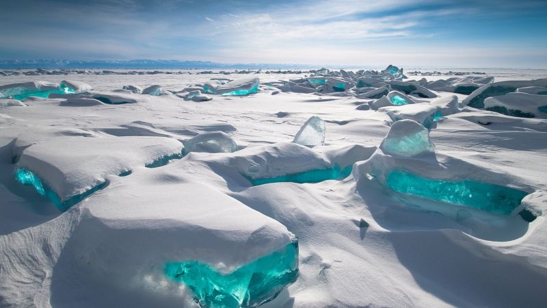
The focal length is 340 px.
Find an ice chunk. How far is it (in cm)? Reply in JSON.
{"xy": [457, 192], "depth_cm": 213.6}
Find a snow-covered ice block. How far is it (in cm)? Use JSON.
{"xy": [87, 163], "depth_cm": 206.7}
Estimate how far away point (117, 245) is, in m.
1.460
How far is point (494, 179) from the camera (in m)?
2.067
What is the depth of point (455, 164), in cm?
217.2
